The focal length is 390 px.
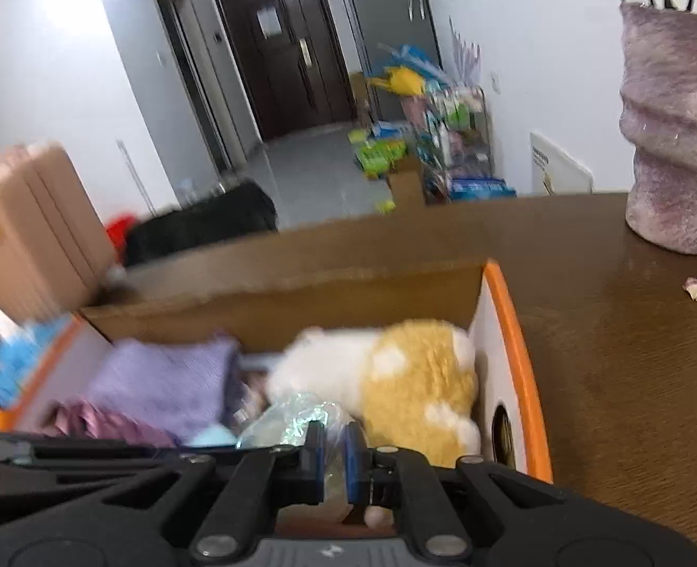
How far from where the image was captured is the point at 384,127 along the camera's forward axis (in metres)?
2.599

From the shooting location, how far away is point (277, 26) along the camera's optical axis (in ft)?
11.957

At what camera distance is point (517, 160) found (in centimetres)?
138.0

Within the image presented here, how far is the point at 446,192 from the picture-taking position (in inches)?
72.35

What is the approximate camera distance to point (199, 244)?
1067mm

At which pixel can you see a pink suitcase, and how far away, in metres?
(18, 233), 0.321 metres

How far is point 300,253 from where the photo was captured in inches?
16.33

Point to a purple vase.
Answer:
[674,128]

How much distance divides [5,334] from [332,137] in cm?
399.0

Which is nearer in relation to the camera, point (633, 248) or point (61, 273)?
point (633, 248)

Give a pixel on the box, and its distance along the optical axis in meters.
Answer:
[516, 359], 0.153 meters

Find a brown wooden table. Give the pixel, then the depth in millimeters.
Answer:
(637, 380), 199 millimeters

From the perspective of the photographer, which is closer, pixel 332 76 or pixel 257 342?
pixel 257 342

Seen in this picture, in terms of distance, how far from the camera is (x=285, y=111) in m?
4.230

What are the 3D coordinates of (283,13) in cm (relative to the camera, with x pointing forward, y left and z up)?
(355.3, 67.1, 305.5)

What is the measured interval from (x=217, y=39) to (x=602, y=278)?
14.883 ft

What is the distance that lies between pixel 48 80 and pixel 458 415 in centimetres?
321.0

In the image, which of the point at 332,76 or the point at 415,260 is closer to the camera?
the point at 415,260

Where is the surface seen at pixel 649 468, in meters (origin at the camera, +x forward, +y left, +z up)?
(0.151, -0.171, -0.094)

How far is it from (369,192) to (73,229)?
7.161 feet

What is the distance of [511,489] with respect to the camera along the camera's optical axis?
7.6cm
